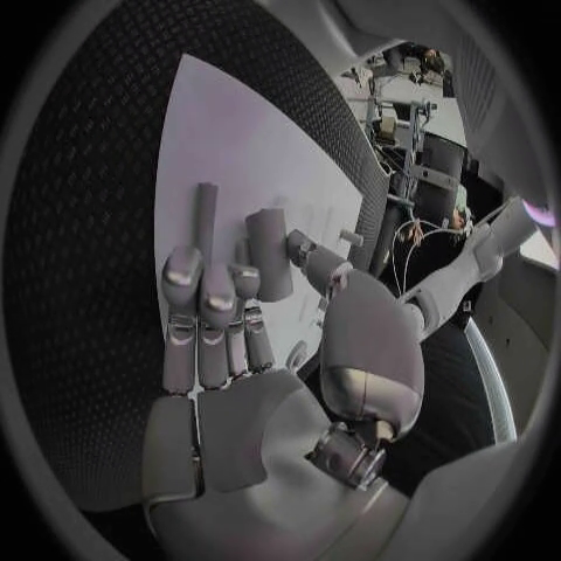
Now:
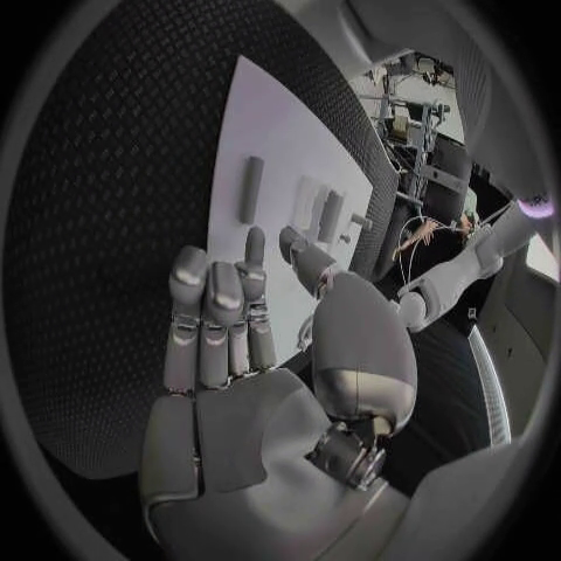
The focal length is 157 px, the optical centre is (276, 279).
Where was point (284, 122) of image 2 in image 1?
[248, 130]
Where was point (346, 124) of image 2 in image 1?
[330, 128]
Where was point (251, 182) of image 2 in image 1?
[204, 216]
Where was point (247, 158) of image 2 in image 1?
[199, 184]
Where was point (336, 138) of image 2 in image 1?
[317, 144]
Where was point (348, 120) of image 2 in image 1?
[333, 124]
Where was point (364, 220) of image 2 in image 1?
[354, 236]
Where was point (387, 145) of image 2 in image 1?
[375, 147]
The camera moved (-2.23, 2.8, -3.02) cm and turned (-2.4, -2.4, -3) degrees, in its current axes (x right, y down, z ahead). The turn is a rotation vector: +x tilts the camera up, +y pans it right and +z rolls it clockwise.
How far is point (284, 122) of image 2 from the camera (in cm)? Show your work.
In image 1: (248, 130)
Lens distortion: too large to triangulate
Depth by eye ≈ 13.5 cm
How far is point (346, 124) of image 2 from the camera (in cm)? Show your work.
In image 1: (330, 128)
Lens distortion: too large to triangulate
Depth by eye ≈ 19.4 cm
